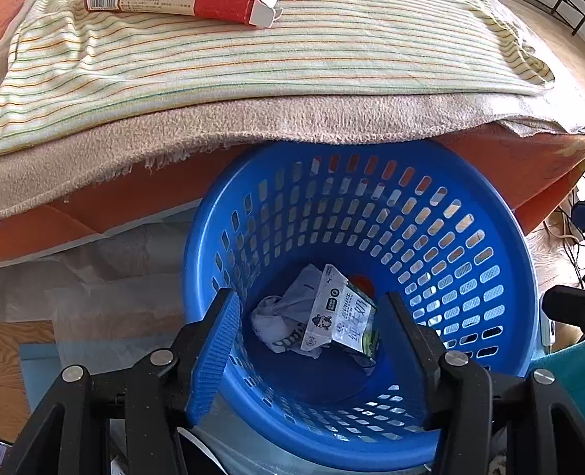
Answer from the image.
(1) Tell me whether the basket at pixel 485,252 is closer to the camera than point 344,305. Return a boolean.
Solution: True
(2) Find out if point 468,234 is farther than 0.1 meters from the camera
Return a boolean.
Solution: True
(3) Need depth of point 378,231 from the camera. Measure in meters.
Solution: Depth: 0.355 meters.
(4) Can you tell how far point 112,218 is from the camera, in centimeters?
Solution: Close to 25.4 centimeters.
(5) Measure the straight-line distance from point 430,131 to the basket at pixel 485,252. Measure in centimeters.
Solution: 14.0 centimeters or so.
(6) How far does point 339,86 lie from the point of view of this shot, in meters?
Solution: I'd estimate 0.156 meters.
